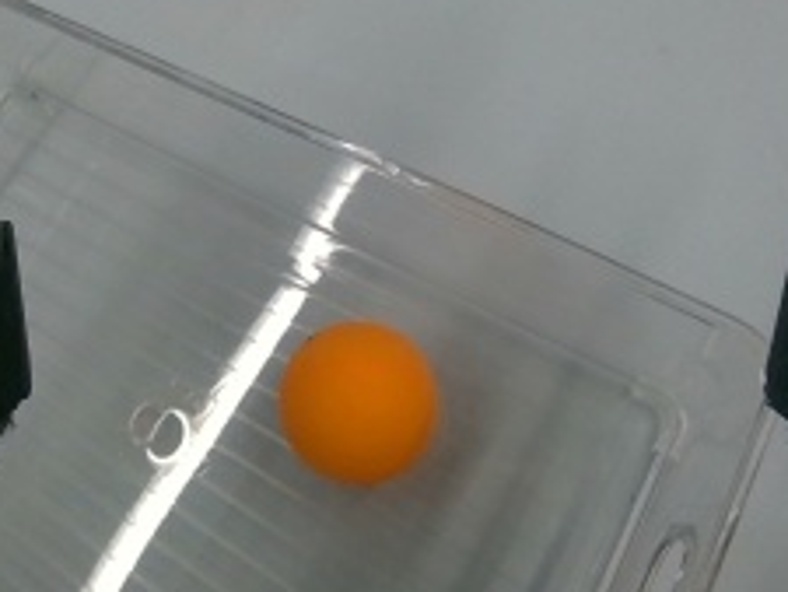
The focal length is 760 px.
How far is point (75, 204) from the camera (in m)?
0.265
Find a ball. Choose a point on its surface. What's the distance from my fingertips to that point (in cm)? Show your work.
Where the fingertips would meet: pixel (394, 250), depth ≈ 11.4 cm
Ball: pixel (362, 401), depth ≈ 18.1 cm
Ahead = object depth - fingertip depth = 18.1 - 11.4 = 6.7 cm
Right of the fingertips ≈ -0.2 cm
Down from the fingertips ≈ 4.0 cm
Total distance = √(ahead² + right² + down²) = √(6.7² + (-0.2)² + 4.0²) = 7.8 cm
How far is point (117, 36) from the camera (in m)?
0.290
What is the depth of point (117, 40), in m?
0.290
